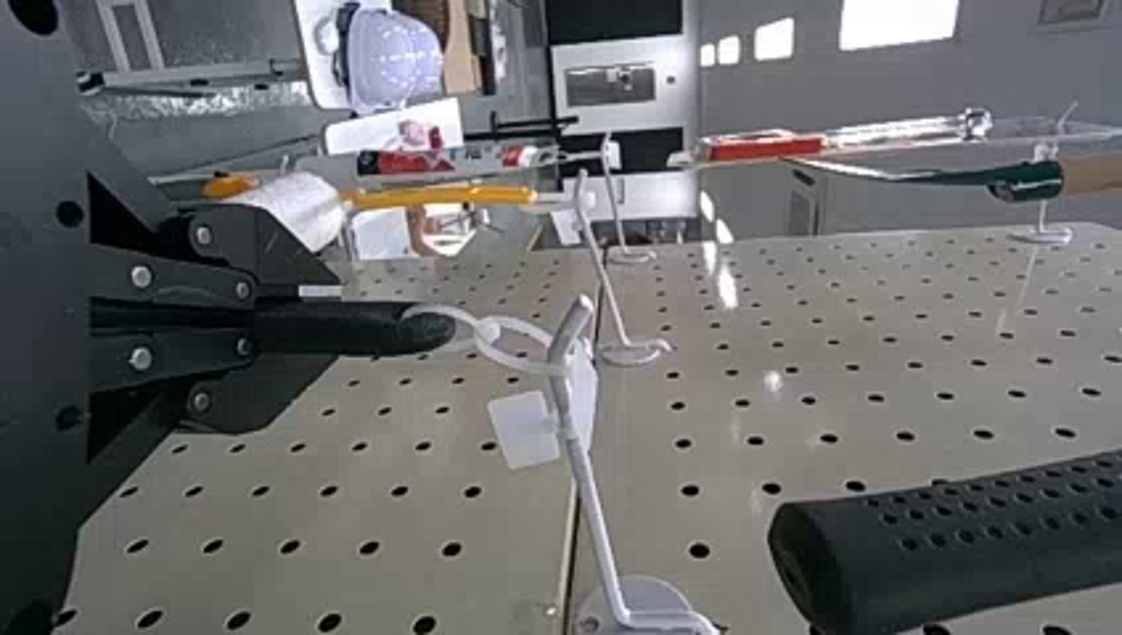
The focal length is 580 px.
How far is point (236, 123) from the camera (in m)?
2.029
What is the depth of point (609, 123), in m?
5.428
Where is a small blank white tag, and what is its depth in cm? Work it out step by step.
Location: (525, 422)
Edge pixels: (498, 438), (553, 420)
Apparent size = √((553 - 498)² + (438 - 420)²) = 58 px
Actual size ≈ 1.4 cm
Distance = focal length × actual size / apparent size = 580 × 1.4 / 58 = 14.0 cm
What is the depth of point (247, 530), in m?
0.208
